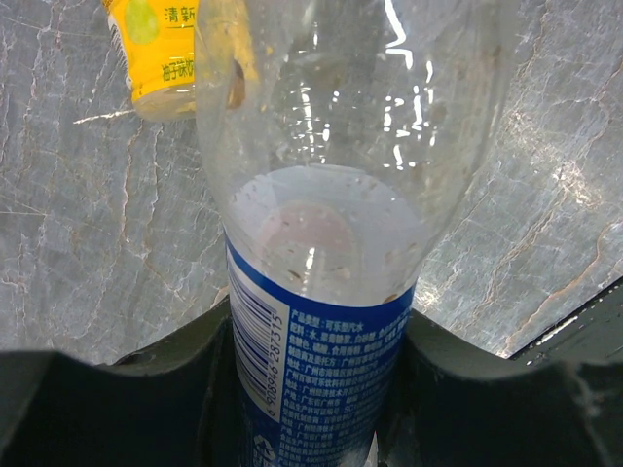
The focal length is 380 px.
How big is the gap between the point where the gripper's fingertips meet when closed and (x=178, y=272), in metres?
0.166

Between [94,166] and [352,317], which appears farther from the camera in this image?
[94,166]

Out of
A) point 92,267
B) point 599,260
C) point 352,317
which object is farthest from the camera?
point 92,267

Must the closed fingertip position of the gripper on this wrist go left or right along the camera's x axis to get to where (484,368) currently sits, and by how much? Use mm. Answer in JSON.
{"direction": "right", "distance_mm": 17}

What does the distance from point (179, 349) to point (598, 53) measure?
256 mm

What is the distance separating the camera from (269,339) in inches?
2.93

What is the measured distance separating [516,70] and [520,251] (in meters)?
0.110

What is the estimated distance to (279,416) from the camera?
81 mm

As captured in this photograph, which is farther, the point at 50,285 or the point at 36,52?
the point at 50,285

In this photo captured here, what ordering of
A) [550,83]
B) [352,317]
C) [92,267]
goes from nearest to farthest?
[352,317]
[550,83]
[92,267]

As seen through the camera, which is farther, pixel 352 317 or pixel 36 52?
pixel 36 52

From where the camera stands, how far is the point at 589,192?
0.754 feet

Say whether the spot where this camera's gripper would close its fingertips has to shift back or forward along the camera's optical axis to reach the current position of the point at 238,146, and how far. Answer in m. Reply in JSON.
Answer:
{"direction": "forward", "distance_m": 0.097}

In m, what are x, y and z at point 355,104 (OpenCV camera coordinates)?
(0.023, -0.079, 0.231)

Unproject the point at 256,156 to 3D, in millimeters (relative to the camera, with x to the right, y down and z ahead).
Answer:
(-39, -51, 247)

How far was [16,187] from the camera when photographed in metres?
0.277

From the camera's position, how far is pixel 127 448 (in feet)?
0.095

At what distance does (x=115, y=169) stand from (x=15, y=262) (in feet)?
0.403

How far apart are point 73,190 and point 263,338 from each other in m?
0.262

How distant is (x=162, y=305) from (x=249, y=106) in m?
0.163

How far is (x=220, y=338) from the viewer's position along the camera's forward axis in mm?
89

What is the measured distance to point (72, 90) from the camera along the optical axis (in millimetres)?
251

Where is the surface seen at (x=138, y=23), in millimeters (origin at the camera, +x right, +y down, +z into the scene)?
(-82, -97, 173)

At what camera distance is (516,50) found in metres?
0.213

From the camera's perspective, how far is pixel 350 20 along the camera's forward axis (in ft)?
0.714

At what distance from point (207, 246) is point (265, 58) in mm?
131

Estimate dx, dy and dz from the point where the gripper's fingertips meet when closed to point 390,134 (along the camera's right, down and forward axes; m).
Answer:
(0.047, -0.081, 0.086)
